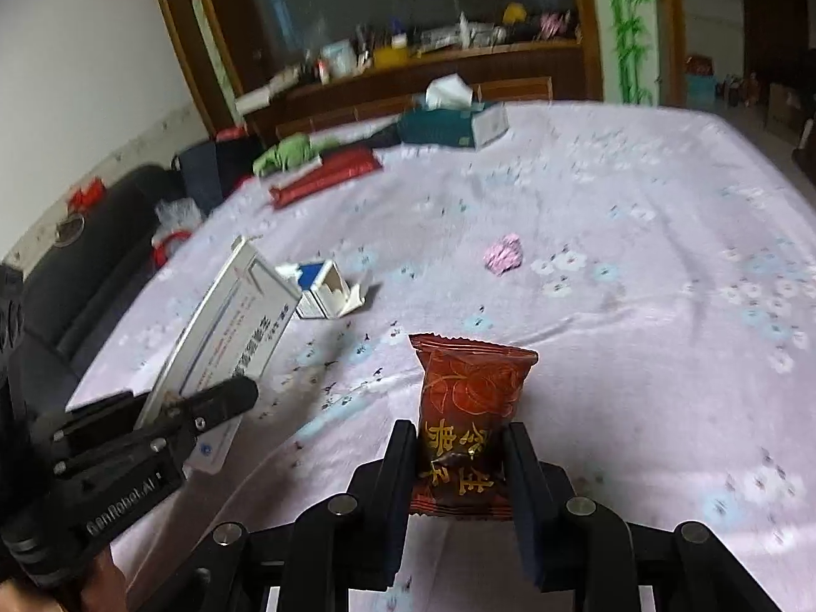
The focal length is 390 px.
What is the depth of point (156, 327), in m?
0.35
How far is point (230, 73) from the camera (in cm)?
99.8
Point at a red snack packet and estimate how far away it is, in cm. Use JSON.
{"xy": [471, 387], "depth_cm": 12.4}
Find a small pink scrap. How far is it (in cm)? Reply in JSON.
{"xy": [503, 255], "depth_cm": 28.6}
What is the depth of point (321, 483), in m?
0.20
